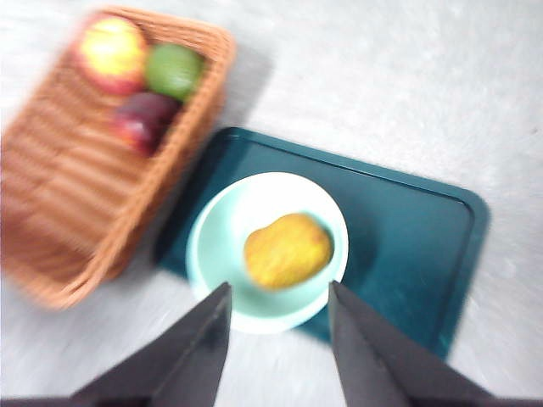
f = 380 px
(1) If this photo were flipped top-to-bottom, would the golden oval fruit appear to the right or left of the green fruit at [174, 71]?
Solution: Right.
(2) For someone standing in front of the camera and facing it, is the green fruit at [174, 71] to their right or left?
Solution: Right.
